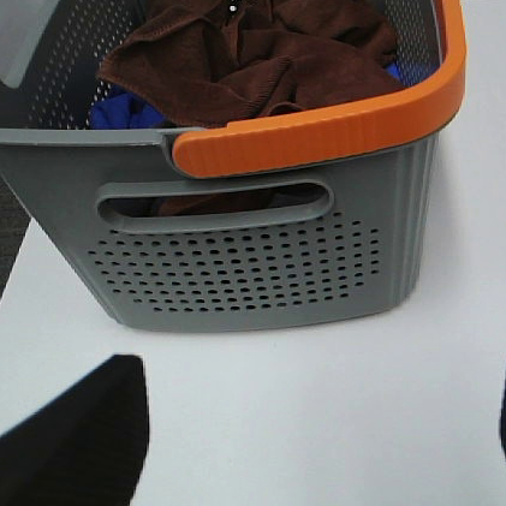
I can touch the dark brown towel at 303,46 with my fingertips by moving 10 millimetres left, 48 millimetres up and 402 millimetres forward.
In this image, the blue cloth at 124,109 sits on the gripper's left.
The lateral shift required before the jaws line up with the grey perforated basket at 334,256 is 10 millimetres right.
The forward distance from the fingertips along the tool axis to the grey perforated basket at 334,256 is 225 millimetres.
